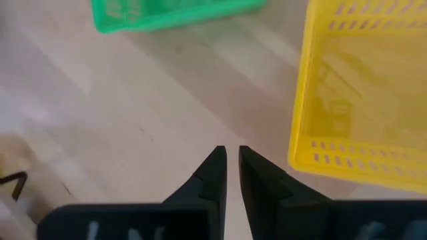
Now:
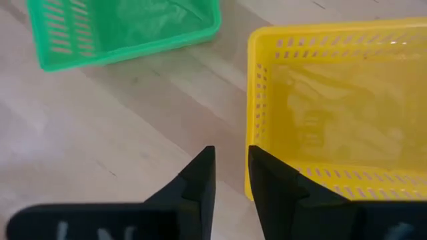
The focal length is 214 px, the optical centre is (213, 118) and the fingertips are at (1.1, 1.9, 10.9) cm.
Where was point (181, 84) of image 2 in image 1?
[225, 54]
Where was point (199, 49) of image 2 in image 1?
[245, 18]
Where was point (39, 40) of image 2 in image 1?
[95, 3]
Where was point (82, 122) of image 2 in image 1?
[126, 86]
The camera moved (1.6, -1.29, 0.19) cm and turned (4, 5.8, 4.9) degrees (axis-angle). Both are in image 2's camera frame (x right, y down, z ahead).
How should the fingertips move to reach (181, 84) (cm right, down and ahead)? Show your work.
In image 1: (225, 54)
Lens distortion: small
With the camera's turn undone = (225, 54) rotated by (-4, -5.8, -4.9) degrees = (199, 70)
Disparity in x = 199 - 181 = 18 px
Pixels from centre = 199 - 213 = -14 px
Depth = (focal length * move right - pixels from centre * move ahead) / disparity = (214 * 1.6 - (-14) * 0.19) / 18 = (342.4 - (-2.66)) / 18 = 345.06 / 18 = 19.2 cm
Right of the camera = (x - centre x) * depth / focal length = (181 - 213) * 19.2 / 214 = -2.9 cm
Down from the camera = (y - centre y) * depth / focal length = (84 - 118) * 19.2 / 214 = -3.1 cm
Offset = (right, down, depth) - fingertips = (-2.9, -3.1, 19.2) - (1.1, 1.9, 10.9) = (-4.0, -5.0, 8.3) cm
Between the fingers? no
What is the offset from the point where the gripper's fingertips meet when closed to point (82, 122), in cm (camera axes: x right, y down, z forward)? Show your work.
In image 1: (126, 86)
Lens distortion: small, but the point shifts too little to triangulate reliably
Estimated depth ≈ 22.4 cm
Right of the camera ≈ -13.9 cm
Down from the camera ≈ 0.4 cm
Offset = (right, down, depth) - fingertips = (-13.9, 0.4, 22.4) - (1.1, 1.9, 10.9) = (-15.0, -1.5, 11.5) cm
Between the fingers? no
